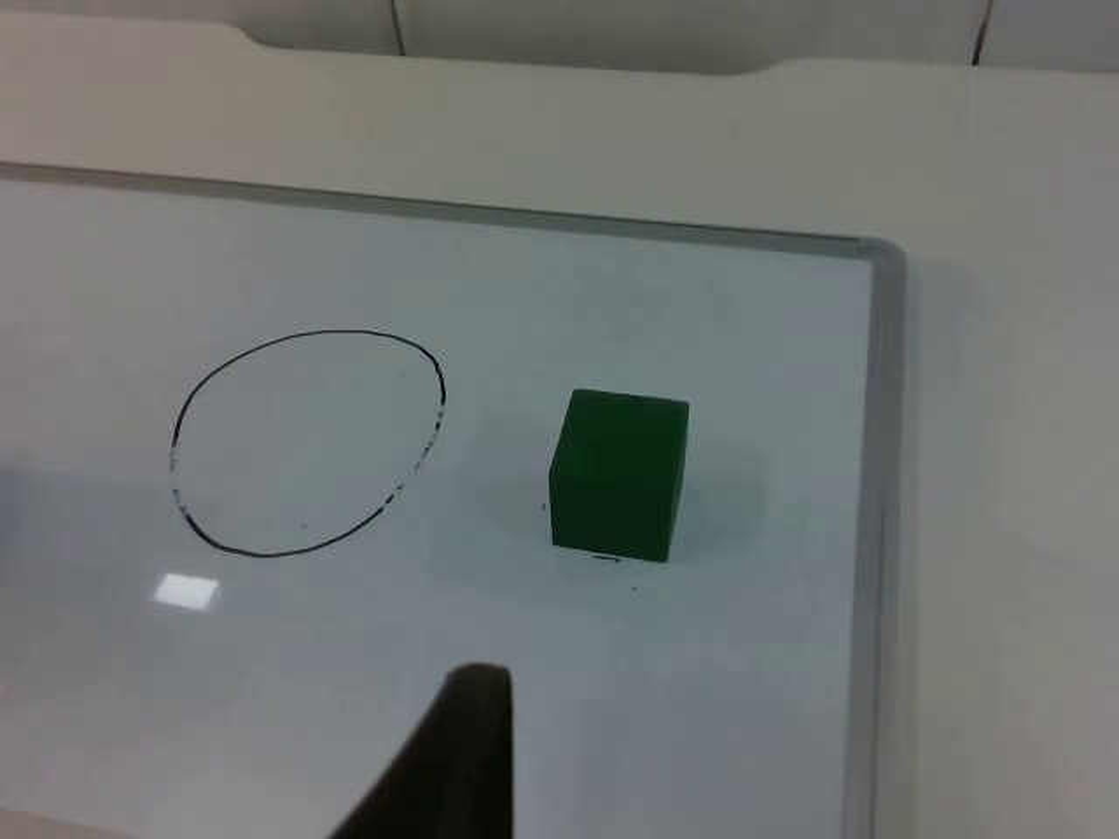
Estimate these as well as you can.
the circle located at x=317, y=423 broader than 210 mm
no
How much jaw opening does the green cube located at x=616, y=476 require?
about 50 mm
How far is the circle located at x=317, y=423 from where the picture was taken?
about 506 mm
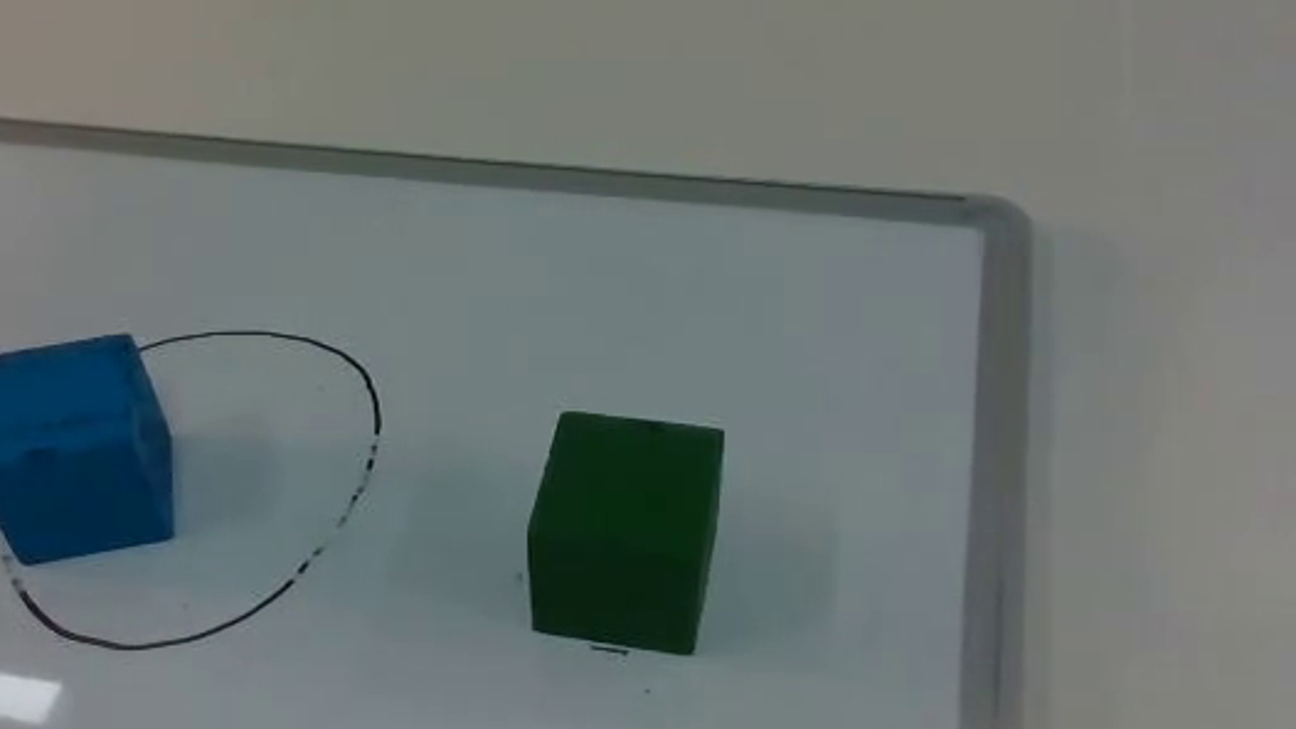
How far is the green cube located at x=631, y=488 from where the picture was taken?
about 418 mm
